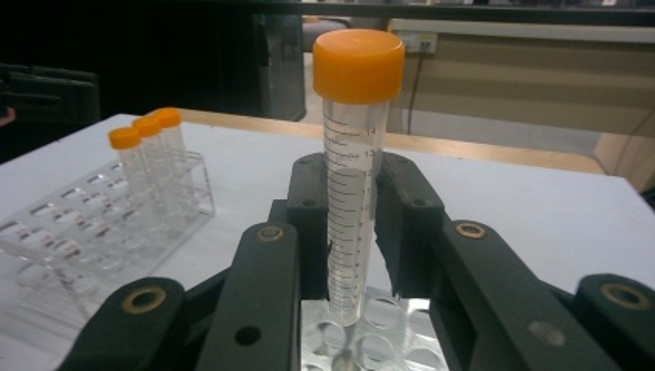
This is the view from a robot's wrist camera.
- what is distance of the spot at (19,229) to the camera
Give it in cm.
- ~24.0cm
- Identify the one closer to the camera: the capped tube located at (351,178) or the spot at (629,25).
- the capped tube located at (351,178)
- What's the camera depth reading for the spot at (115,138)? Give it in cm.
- ~24.8cm
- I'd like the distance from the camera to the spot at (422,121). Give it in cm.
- ~211.3cm
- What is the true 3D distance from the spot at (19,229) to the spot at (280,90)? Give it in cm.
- ~174.8cm
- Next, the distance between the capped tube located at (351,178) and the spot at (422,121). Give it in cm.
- ~214.5cm
